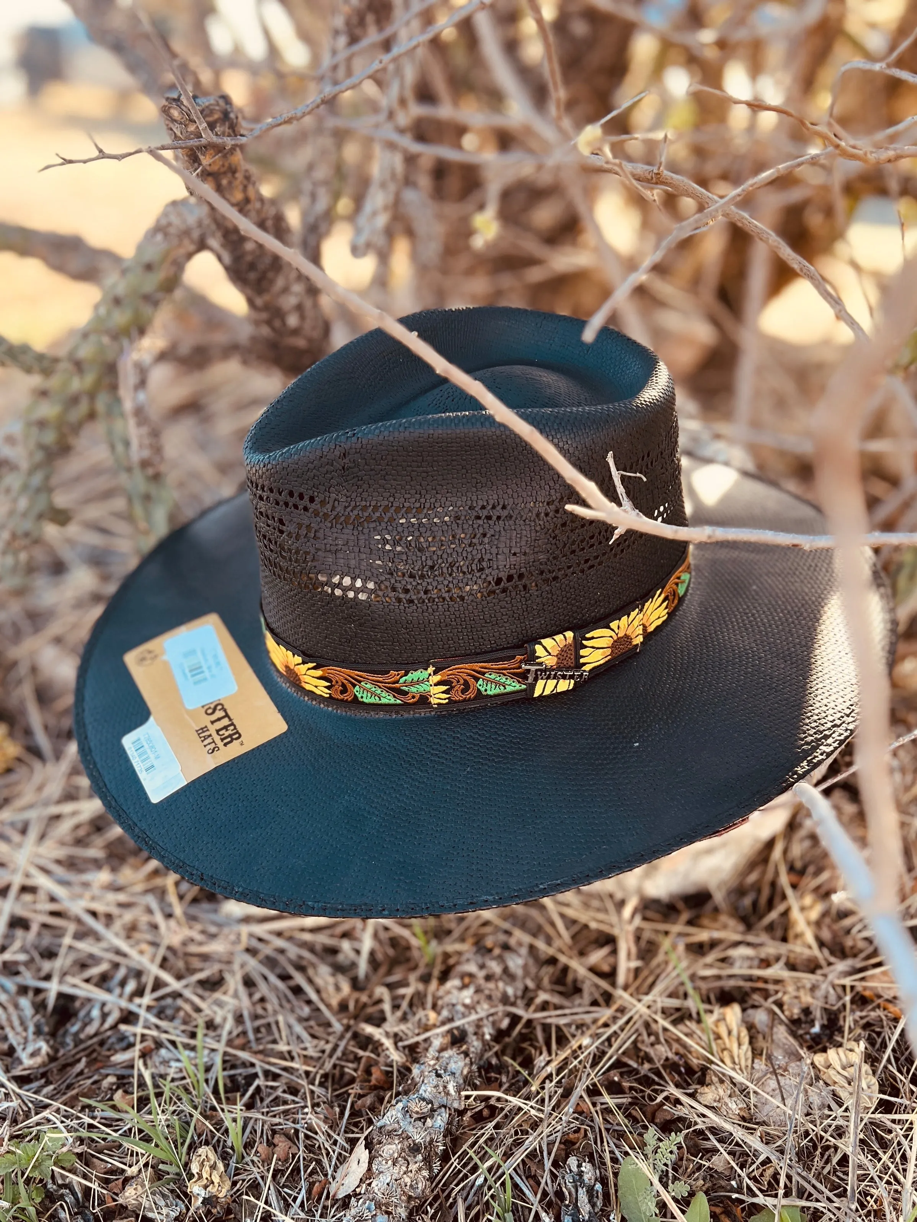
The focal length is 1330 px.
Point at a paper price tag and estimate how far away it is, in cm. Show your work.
Pixel: (194, 705)
Edge pixels: (160, 800), (219, 617)
Size in pixels = sqrt((219 - 160)^2 + (800 - 617)^2) = 192 px
True size: about 9.2 cm
Depth = focal length * true size / size in pixels = 1330 * 9.2 / 192 = 63.7 cm
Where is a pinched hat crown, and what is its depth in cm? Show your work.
Pixel: (457, 490)
Edge pixels: (263, 556), (674, 421)
Size in pixels = sqrt((674 - 263)^2 + (556 - 421)^2) = 433 px
True size: about 18.2 cm
Depth = focal length * true size / size in pixels = 1330 * 18.2 / 433 = 55.9 cm
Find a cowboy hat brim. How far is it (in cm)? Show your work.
Pixel: (496, 758)
Edge pixels: (99, 794), (888, 648)
Size in pixels = sqrt((888 - 99)^2 + (794 - 648)^2) = 802 px
True size: about 35.0 cm
Depth = focal length * true size / size in pixels = 1330 * 35.0 / 802 = 58.0 cm
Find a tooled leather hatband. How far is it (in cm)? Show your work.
Pixel: (488, 670)
Edge pixels: (294, 688), (671, 615)
Size in pixels = sqrt((671 - 294)^2 + (688 - 615)^2) = 384 px
True size: about 16.8 cm
Depth = focal length * true size / size in pixels = 1330 * 16.8 / 384 = 58.2 cm
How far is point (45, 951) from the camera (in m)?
0.719
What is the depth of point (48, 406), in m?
0.790
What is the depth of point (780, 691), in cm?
58.9
